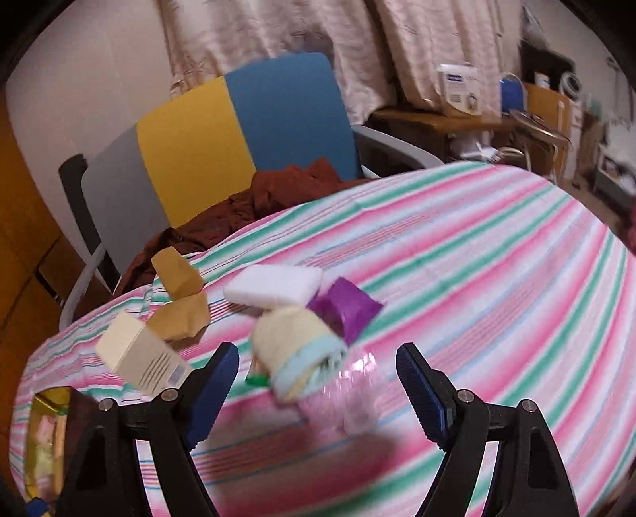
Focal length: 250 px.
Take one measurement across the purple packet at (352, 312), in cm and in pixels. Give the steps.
True size ≈ 5.0 cm
Opposite edges: (328, 288), (367, 326)
Apparent size = √((367 - 328)² + (326 - 288)²) = 54 px
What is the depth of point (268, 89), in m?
0.638
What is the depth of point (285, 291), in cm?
22.4
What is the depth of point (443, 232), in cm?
28.7
